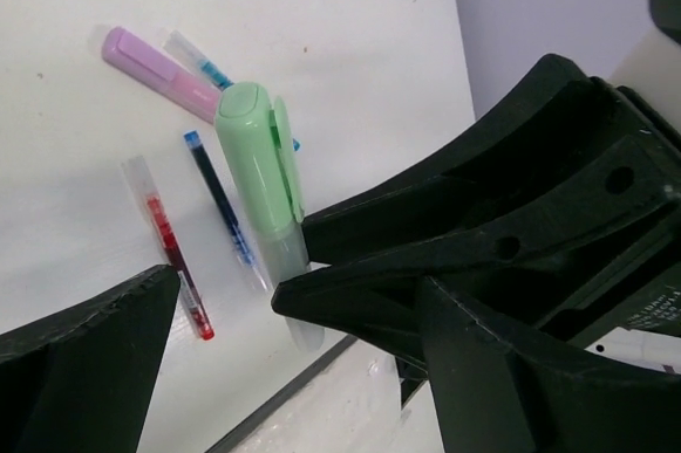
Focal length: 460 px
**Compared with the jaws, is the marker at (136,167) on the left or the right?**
left

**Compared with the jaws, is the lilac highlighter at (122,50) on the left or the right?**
left

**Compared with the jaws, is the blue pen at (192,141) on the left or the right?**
left

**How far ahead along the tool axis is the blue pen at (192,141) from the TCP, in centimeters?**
17.9

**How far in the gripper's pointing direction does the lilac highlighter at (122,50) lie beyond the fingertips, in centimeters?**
18.5

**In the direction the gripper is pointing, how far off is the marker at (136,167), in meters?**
0.143

